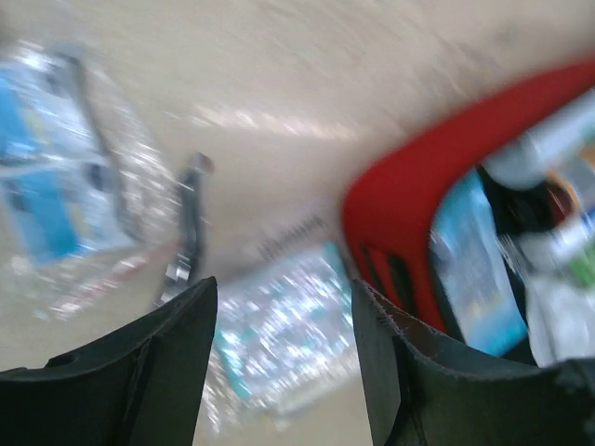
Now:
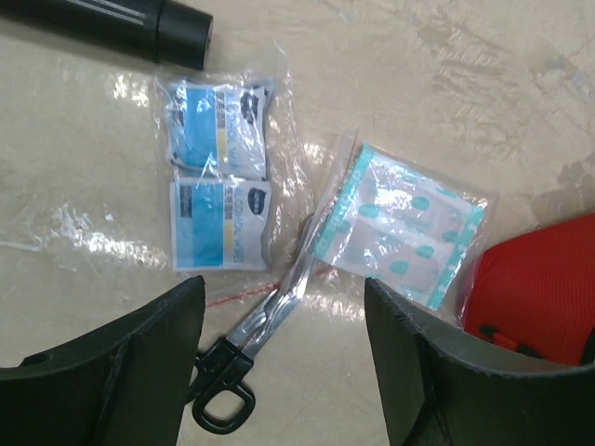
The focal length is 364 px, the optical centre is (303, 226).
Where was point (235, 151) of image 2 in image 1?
[53, 131]
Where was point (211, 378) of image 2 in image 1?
hidden
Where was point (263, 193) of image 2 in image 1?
[103, 168]
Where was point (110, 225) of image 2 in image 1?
out of view
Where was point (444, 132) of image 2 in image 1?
[285, 62]
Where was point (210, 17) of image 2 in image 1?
out of view
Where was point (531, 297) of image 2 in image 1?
[388, 207]
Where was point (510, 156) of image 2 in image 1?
[361, 73]
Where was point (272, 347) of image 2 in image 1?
hidden
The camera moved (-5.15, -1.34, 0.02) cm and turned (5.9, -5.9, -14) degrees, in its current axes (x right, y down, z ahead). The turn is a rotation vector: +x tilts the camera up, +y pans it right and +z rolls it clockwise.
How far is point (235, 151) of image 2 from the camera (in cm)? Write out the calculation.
Match in image 1: (53, 131)
Lens distortion: small
Corrected for the turn = (53, 131) rotated by (-5.9, 5.9, 14) degrees = (133, 126)
Shift in x = 133 − 235 = -102 px
Pixels from centre = 133 − 303 = -170 px
Depth = (focal length × move right − pixels from centre × move ahead) ÷ shift = (364 × (-5.15) − (-170) × 0.02) ÷ (-102) = (-1874.6 − (-3.4)) ÷ (-102) = -1871.2 ÷ (-102) = 18.3 cm
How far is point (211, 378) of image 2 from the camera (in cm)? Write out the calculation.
Match in image 1: hidden, so can't triangulate
Estimated depth ≈ 19.9 cm
